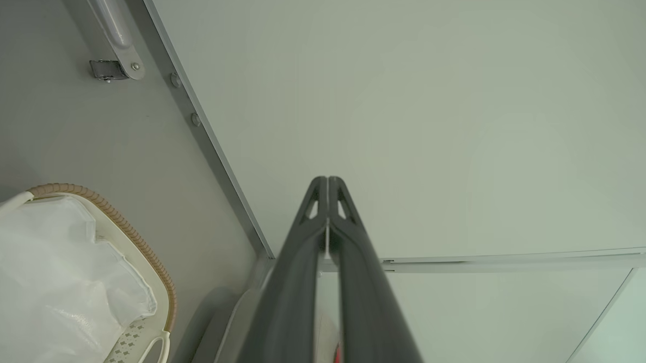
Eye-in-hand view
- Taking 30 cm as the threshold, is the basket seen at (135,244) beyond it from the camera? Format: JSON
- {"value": true}
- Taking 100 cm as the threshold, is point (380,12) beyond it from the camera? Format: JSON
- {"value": false}
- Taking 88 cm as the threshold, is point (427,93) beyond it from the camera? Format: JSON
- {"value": false}
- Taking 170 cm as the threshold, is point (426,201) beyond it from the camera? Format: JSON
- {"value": false}
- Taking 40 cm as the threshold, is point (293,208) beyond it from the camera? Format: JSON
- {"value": true}
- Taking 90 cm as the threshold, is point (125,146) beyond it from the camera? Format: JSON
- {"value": false}
